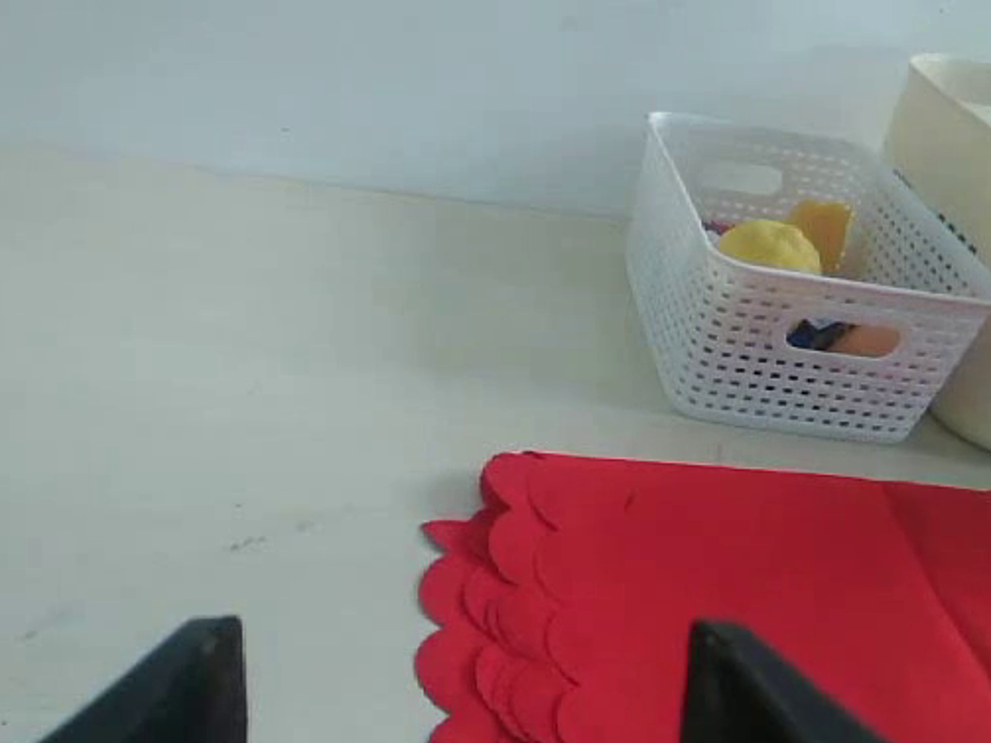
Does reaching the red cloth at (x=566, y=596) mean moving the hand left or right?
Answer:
Right.
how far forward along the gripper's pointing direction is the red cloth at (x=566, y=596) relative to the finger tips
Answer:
About 221 mm.
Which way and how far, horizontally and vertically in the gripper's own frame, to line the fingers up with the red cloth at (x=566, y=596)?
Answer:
37 mm right; 116 mm down.
